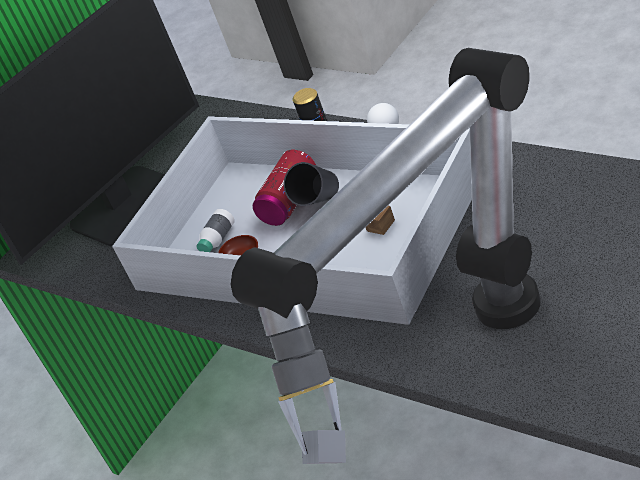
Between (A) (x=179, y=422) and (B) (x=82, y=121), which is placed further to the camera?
(A) (x=179, y=422)

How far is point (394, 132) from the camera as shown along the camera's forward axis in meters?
2.43

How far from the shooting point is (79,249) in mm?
2633

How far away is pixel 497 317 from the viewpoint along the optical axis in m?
2.09

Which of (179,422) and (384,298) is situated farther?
(179,422)

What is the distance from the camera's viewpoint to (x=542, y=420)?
194.2cm

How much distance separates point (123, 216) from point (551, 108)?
1563 mm

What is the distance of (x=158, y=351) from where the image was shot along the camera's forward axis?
3.16 m

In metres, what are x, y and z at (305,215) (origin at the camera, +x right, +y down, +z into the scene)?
(-0.029, -0.049, 2.490)

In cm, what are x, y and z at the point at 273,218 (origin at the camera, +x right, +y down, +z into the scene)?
(-9.2, -4.3, 247.1)

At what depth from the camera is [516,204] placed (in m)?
2.33

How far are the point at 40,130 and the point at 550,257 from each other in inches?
40.50

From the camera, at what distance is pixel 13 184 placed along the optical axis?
2.46 metres

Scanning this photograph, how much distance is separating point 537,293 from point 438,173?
43.8 centimetres

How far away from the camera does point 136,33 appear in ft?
8.51

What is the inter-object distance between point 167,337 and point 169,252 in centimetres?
87.9

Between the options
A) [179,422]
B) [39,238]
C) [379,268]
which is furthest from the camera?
[179,422]
